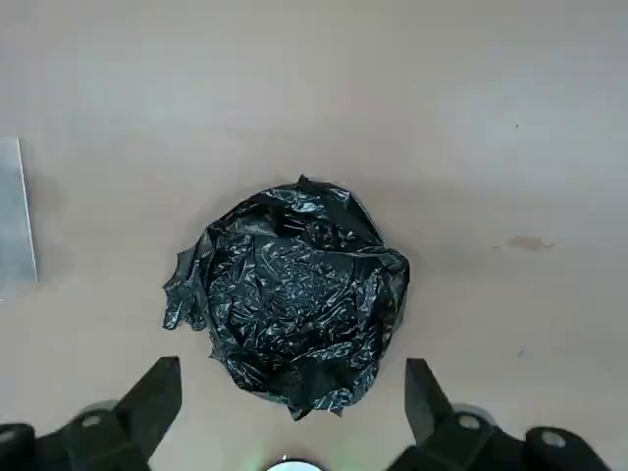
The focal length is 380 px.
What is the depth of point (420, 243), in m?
0.622
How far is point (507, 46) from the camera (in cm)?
54.9
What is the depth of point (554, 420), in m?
0.719
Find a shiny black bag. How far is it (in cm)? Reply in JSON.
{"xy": [292, 282], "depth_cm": 62.1}
